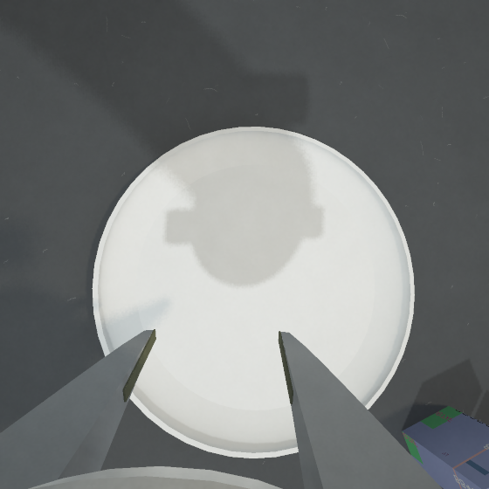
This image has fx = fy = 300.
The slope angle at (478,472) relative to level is 90 deg.
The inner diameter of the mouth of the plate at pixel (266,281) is 24 cm.
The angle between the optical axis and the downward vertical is 11 deg.
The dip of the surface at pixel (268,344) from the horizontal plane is 0 deg.
